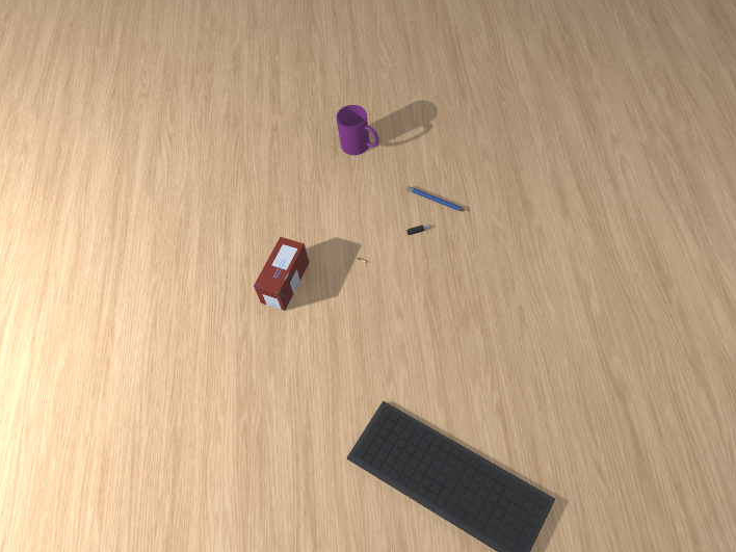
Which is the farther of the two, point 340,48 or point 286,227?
point 340,48

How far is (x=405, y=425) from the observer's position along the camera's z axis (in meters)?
1.319

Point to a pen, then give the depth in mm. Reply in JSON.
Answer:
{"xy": [435, 199], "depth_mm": 1595}

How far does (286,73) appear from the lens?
1.866 meters

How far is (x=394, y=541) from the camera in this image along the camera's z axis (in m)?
1.227

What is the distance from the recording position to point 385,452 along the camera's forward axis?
1.292 metres

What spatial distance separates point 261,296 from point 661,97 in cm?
109.8

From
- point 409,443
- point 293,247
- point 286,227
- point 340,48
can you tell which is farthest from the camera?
point 340,48

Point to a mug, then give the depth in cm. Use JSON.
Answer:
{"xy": [355, 135], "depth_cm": 163.7}

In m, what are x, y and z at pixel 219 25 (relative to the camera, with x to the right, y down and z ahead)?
(-0.428, -0.724, 1.991)

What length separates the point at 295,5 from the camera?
2010 millimetres

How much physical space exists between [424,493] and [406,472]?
48 mm

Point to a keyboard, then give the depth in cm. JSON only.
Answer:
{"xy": [452, 482], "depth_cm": 125.5}

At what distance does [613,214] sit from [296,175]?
2.429 ft

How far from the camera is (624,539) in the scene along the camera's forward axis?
120.0 cm

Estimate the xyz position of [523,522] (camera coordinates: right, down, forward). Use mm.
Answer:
(269, 427, 1211)

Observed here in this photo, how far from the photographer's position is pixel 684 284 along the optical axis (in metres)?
1.444

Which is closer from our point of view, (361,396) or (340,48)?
(361,396)

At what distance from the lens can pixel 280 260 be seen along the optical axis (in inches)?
57.57

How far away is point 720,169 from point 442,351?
0.787 metres

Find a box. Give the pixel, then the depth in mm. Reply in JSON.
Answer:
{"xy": [282, 273], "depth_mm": 1444}
